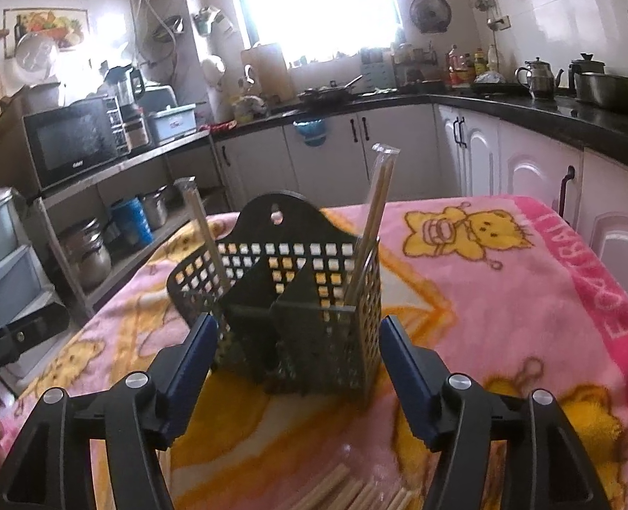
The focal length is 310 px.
Operator: What's the range from the camera to point (358,39)? Roughly is fine.
Robot: Point (358,39) sits about 177 cm away.
Operator: Please compute the straight-line distance between point (358,39) and point (76,90). Roughly is fine.
Robot: My estimate is 183 cm.
Operator: Please compute the straight-line distance between point (86,46) and point (456,88). Roughly is fine.
Robot: Around 188 cm, point to point.
Operator: Distance of point (127,66) from the lens? Roughly is fine.
Robot: I'd say 99 cm.
